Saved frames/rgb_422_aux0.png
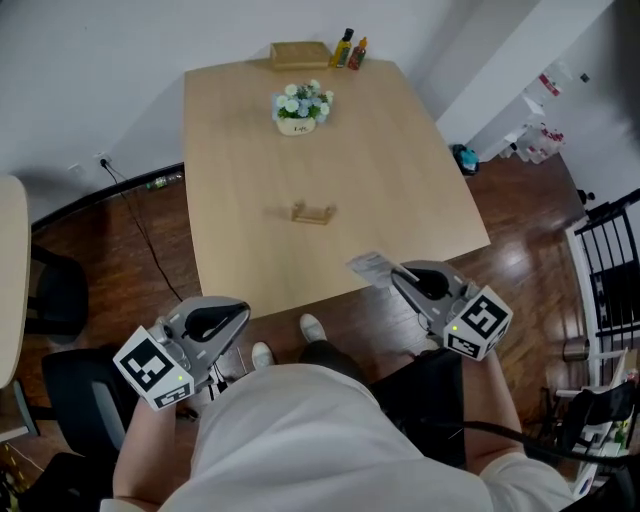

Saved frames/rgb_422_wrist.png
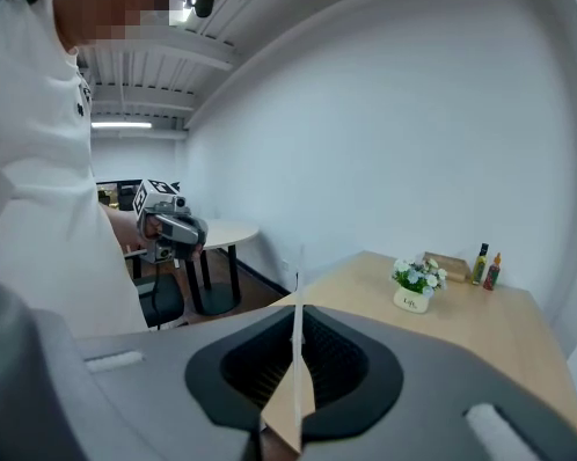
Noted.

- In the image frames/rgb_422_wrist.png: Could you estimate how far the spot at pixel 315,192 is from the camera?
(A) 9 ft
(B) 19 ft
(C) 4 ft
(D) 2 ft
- (C) 4 ft
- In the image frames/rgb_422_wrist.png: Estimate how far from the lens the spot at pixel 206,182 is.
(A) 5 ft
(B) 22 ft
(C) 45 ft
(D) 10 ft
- (D) 10 ft
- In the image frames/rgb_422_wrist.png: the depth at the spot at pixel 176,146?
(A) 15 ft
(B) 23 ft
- (A) 15 ft
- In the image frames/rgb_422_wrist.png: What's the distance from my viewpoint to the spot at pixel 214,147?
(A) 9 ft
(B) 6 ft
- (A) 9 ft
